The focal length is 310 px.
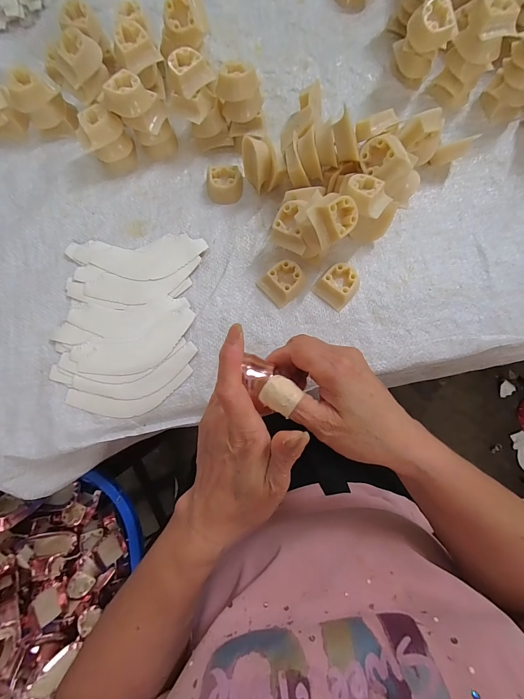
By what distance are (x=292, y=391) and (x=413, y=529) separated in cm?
18.5

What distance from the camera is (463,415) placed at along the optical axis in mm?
1014

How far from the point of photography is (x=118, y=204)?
33.9 centimetres

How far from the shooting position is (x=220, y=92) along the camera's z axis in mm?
312

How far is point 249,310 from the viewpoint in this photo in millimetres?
320

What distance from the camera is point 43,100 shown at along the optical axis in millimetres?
328

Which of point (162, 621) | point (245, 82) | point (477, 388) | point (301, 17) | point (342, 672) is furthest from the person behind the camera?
point (477, 388)

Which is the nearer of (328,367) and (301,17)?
(328,367)

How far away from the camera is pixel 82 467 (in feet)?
1.07

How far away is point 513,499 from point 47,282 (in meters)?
0.46

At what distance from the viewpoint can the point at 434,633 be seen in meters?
0.18

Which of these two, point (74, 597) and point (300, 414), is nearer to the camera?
point (300, 414)

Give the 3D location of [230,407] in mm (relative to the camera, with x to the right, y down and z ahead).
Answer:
(-19, 36, 193)

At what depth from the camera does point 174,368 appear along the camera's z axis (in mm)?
304

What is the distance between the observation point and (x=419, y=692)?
16.1 centimetres

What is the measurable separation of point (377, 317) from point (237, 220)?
0.18 meters

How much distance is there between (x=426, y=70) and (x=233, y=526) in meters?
0.51

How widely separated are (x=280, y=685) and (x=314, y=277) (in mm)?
305

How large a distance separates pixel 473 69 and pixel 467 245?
19.0 cm

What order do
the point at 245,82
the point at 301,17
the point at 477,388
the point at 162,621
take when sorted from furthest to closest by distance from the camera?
1. the point at 477,388
2. the point at 301,17
3. the point at 245,82
4. the point at 162,621

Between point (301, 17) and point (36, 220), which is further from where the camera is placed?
point (301, 17)

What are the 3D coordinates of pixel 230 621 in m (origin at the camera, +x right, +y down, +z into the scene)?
(-0.022, 0.193, 0.222)

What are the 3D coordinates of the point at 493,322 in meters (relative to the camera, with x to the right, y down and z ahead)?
(0.237, -0.028, 0.320)
